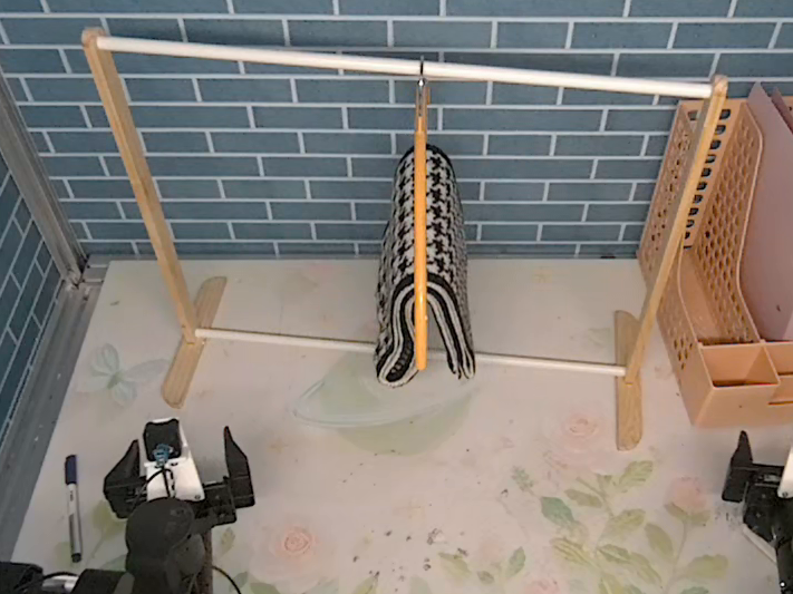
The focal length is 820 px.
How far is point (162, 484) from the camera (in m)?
0.75
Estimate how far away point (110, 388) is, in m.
1.09
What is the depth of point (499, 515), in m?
0.98
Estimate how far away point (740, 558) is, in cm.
93.7
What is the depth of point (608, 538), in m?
0.95
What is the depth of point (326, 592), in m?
0.91
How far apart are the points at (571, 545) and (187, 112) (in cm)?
72.5
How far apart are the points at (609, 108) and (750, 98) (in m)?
0.17
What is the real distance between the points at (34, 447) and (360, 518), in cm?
44.5
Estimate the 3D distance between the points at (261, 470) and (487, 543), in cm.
29.2
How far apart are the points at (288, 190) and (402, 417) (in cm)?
37.6
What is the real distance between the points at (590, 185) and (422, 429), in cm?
42.5
